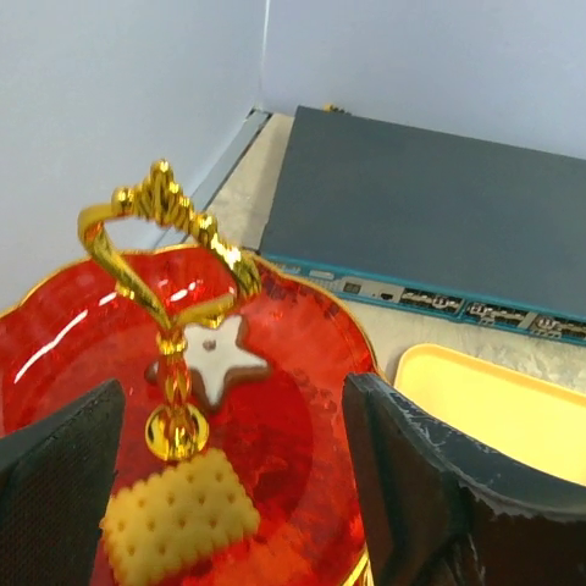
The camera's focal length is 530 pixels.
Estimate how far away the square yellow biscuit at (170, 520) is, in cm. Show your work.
Real span ≈ 4.6 cm
Endpoints: (107, 551), (242, 486)
Span in pixels = √((242 − 107)² + (551 − 486)²) = 150 px
Depth = focal length × real span ÷ span in pixels = 530 × 4.6 ÷ 150 = 16.3 cm
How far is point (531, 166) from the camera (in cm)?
66.5
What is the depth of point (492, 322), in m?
0.534
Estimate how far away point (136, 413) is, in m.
0.193
